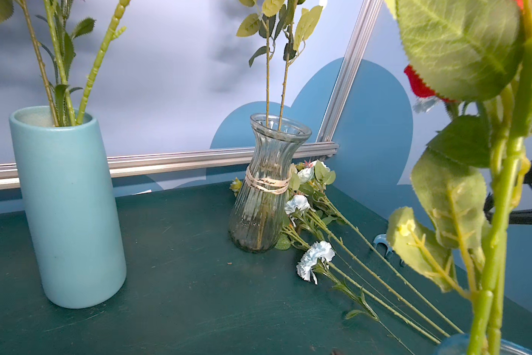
Which half of the picture (left or right) would you mask so that the vase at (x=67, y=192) disappears?
(A) left (B) right
Answer:
A
Which way should the gripper drift, left or right, to bump into the vase?
(A) right (B) left
Answer:
B
